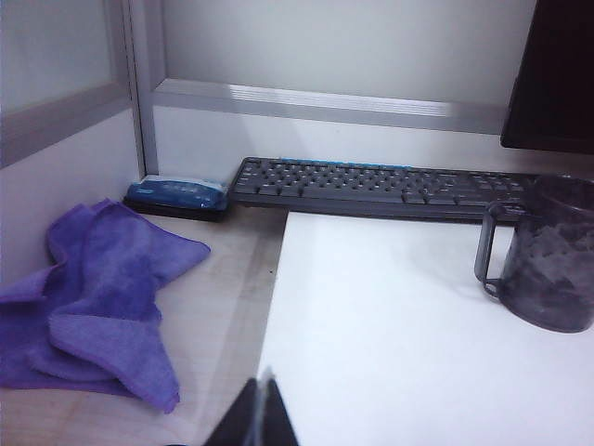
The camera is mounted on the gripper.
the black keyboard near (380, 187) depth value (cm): 49.2
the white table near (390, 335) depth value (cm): 29.7
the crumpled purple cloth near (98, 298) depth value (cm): 33.8
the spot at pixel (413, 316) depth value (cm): 31.7
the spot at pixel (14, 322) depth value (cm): 33.0
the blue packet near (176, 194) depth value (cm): 54.2
